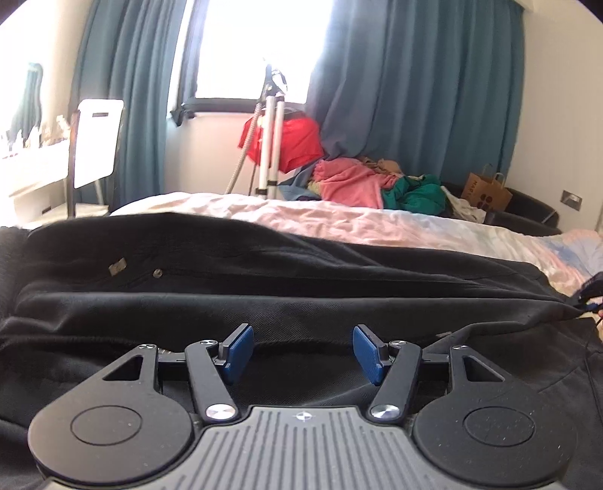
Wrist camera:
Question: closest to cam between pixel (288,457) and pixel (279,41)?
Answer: Pixel (288,457)

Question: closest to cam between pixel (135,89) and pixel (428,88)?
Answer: Pixel (135,89)

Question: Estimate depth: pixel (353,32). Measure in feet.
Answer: ~4.0 ft

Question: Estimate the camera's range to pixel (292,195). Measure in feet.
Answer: ~4.6 ft

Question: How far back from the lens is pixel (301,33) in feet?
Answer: ~4.3 ft

